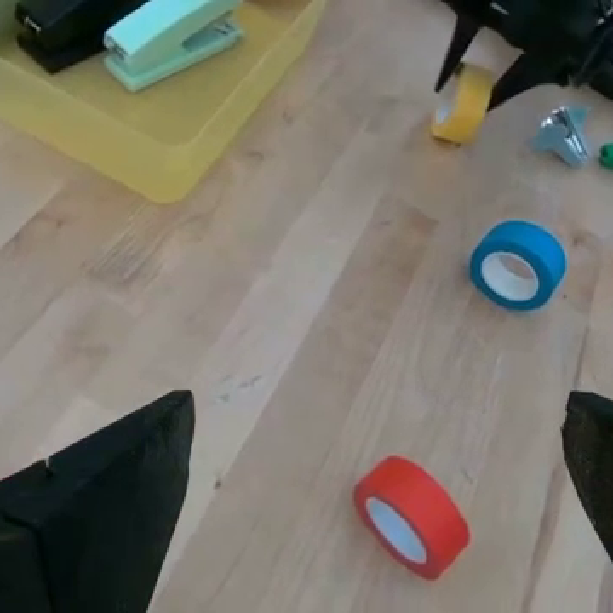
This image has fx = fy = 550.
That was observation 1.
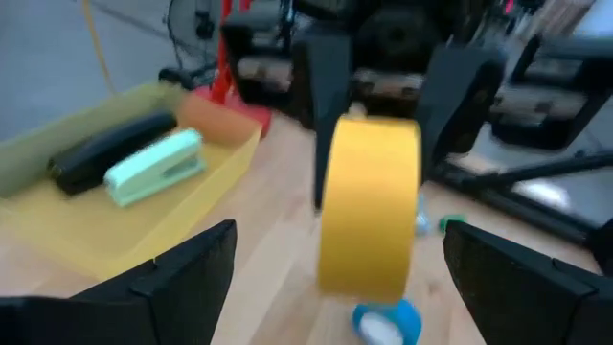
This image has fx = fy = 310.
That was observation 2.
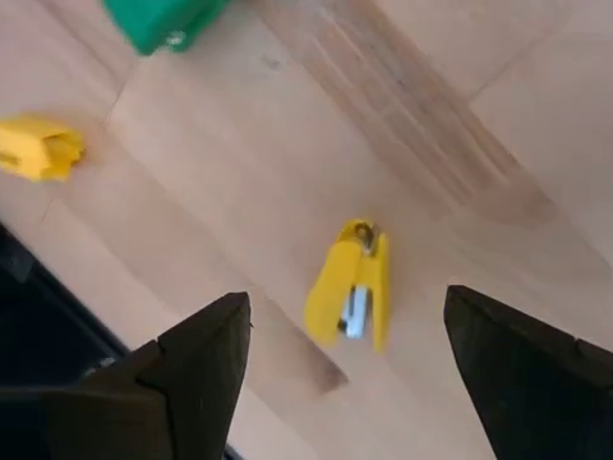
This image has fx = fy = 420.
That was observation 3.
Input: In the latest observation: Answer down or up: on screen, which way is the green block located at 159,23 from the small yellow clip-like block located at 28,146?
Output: up
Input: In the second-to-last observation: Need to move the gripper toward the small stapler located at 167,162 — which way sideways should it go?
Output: left
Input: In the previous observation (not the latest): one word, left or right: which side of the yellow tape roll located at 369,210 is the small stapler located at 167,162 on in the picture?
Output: left
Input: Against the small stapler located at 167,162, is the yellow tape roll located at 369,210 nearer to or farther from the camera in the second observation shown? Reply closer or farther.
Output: closer
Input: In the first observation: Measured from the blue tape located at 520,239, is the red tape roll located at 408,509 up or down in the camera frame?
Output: down
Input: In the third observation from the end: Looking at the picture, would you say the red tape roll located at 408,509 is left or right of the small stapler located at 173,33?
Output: right
